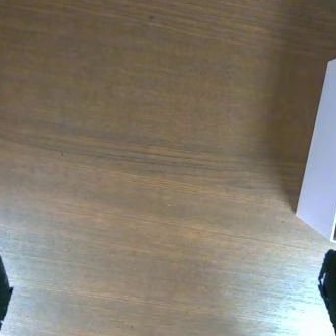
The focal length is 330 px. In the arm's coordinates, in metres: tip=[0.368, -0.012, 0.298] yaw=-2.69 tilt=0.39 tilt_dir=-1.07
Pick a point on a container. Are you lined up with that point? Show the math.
Container: pixel (330, 144)
Where the gripper would land: (173, 166)
Gap right in the image ≈ 0.166 m
Gap up in the image ≈ 0.031 m
Image right, in the arm's axes = (cos(yaw), sin(yaw)) = (cos(-2.69), sin(-2.69)) = (-0.900, -0.436)
Image up, in the arm's axes = (-sin(yaw), cos(yaw)) = (0.436, -0.900)
Move = gap right × image right + gap up × image up = 0.166 × (-0.900, -0.436) + 0.031 × (0.436, -0.900) = (-0.136, -0.100) m
Target = tip + move = (0.368, -0.012) + (-0.136, -0.100) = (0.232, -0.112) m
Distance to move = √((-0.136)² + (-0.100)²) = 0.169 m
Lined up (within 0.02 m)? 0.169 ≥ 0.02, so no
